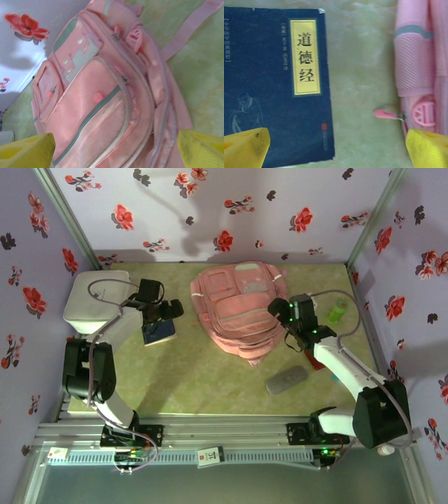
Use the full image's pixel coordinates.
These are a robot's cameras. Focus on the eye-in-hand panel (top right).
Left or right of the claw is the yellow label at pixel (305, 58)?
left
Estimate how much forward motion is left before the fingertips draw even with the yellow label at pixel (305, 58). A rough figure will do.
about 9 cm
